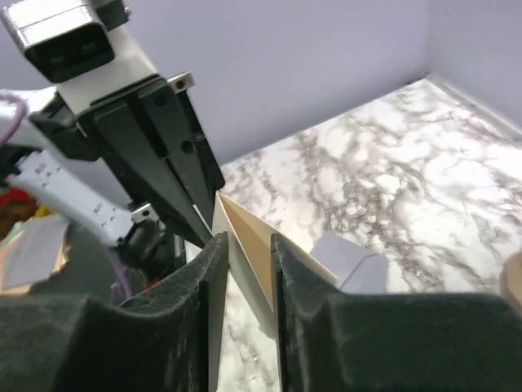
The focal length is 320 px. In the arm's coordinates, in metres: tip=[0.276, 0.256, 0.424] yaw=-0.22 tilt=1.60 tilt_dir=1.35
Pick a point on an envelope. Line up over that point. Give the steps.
Envelope: pixel (249, 232)
Going straight down, the gripper lands at: (259, 255)
Error right in the image: about -0.005 m
Error up in the image: about 0.011 m
Image right, in the arm's axes = (cos(yaw), sin(yaw)) = (cos(-0.22), sin(-0.22)) = (0.976, -0.218)
Image up, in the arm's axes = (-sin(yaw), cos(yaw)) = (0.218, 0.976)
Move = error right * image right + error up * image up = -0.005 * (0.976, -0.218) + 0.011 * (0.218, 0.976) = (-0.002, 0.012) m
Goal = tip + move = (0.276, 0.256) + (-0.002, 0.012) = (0.274, 0.268) m
Length of the move = sqrt((-0.002)^2 + 0.012^2) = 0.012 m
Lined up before the move (within 0.02 m)? 0.012 < 0.02, so yes
